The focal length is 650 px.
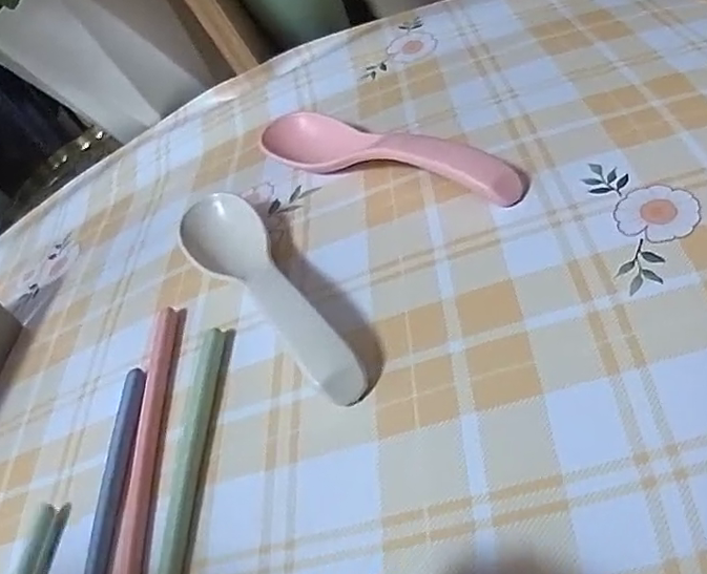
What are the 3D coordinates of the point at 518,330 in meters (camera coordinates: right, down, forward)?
(0.049, 0.012, 0.189)

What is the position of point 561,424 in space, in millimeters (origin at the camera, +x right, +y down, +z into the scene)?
(54, 34, 159)

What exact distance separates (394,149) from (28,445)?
0.676 feet

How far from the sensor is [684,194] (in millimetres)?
201

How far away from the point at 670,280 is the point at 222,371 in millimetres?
157

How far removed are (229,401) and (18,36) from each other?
349 mm

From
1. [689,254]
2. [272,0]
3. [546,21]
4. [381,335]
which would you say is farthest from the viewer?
[272,0]

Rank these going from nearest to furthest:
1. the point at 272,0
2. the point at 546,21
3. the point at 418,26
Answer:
1. the point at 546,21
2. the point at 418,26
3. the point at 272,0

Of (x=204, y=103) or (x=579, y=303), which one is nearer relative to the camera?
(x=579, y=303)

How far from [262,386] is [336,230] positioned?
0.262 feet

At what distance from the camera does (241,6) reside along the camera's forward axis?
43.6 centimetres

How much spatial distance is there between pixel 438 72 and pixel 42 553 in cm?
30.2

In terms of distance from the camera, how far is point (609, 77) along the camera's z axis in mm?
274

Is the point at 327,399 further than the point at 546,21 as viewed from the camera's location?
No

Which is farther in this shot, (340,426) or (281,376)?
(281,376)

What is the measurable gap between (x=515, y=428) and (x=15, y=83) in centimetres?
71.5

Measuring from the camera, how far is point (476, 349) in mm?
190

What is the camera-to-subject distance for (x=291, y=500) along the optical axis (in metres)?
0.178

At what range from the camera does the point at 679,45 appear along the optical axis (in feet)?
0.903

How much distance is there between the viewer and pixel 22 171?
704 millimetres

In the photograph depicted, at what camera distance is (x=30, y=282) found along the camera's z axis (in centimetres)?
40.4

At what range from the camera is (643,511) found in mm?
133

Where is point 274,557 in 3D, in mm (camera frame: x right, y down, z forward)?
(-22, 74, 166)
